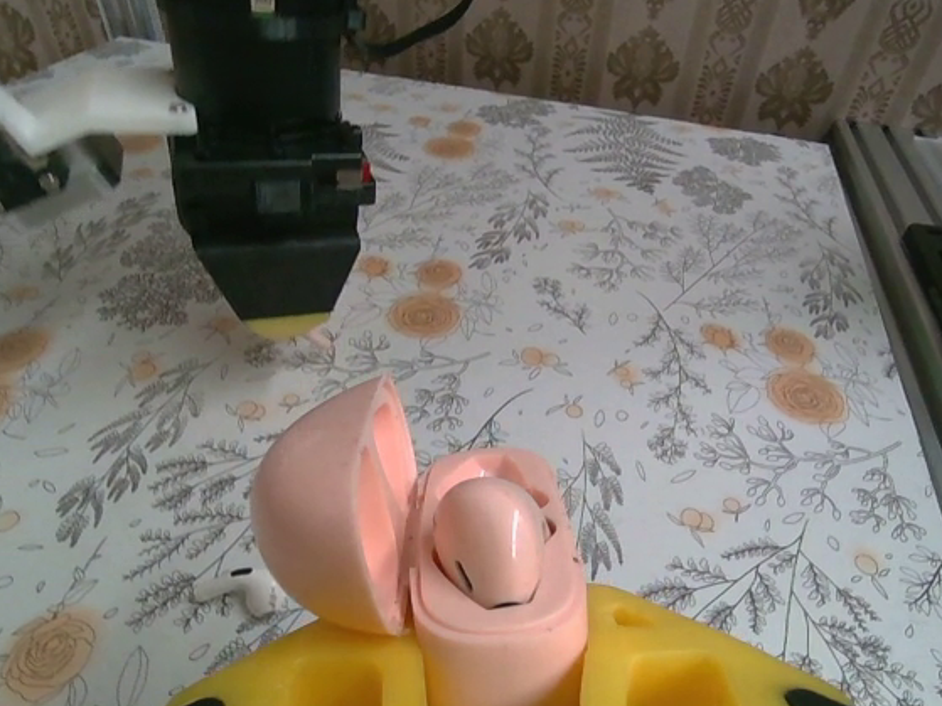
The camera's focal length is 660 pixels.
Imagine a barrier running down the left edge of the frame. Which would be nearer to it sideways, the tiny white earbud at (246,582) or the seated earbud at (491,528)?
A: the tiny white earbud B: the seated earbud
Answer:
A
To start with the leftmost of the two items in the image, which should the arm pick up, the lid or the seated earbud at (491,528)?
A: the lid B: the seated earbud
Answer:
A
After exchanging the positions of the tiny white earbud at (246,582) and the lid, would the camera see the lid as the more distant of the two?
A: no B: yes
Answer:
B
